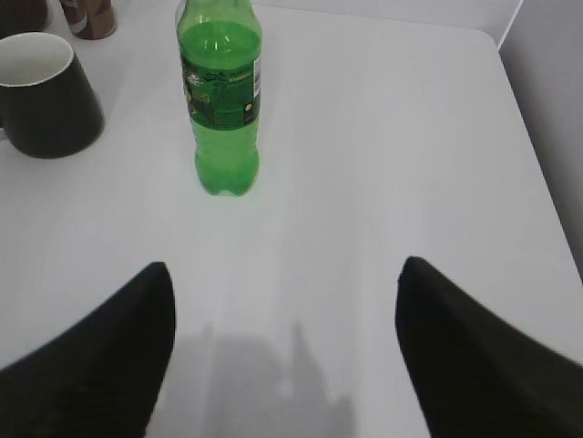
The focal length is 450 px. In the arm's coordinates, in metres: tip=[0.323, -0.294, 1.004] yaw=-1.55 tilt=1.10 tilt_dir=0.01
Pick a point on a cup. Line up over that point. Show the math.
Cup: at (51, 116)
Spot straight below the gripper: below the picture
Offset right in the picture ≈ -0.196 m
Offset up in the picture ≈ 0.250 m
Picture right, in the arm's axes = (cos(yaw), sin(yaw)) = (cos(-1.55), sin(-1.55)) = (0.021, -1.000)
Picture up, in the arm's axes = (-sin(yaw), cos(yaw)) = (1.000, 0.021)
Move = offset right × picture right + offset up × picture up = -0.196 × (0.021, -1.000) + 0.250 × (1.000, 0.021) = (0.246, 0.201) m
Goal = tip + move = (0.323, -0.294) + (0.246, 0.201) = (0.569, -0.093) m
Length of the move = √(0.246² + 0.201²) = 0.318 m
Lined up before moving (within 0.02 m)? 0.318 ≥ 0.02, so no
